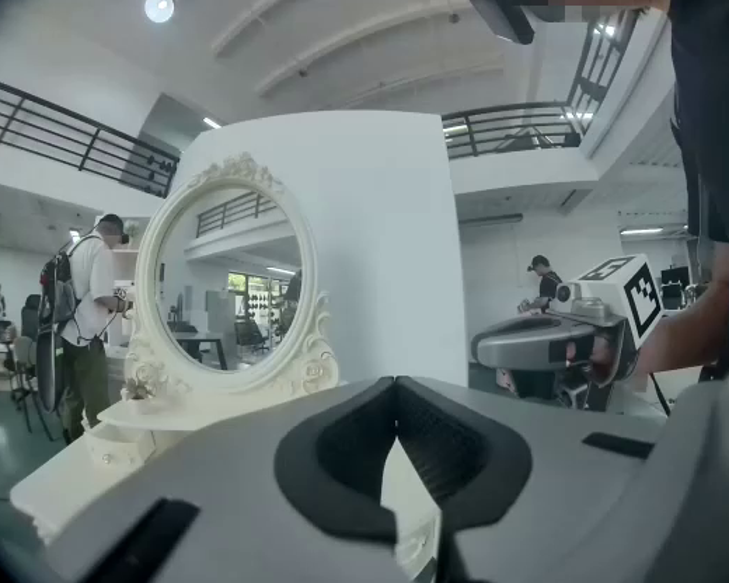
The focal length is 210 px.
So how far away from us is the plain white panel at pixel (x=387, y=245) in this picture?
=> 89 cm
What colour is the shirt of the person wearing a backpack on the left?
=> White
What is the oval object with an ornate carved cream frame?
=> A mirror
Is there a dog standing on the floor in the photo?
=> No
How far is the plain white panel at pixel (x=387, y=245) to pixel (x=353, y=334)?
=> 41 cm
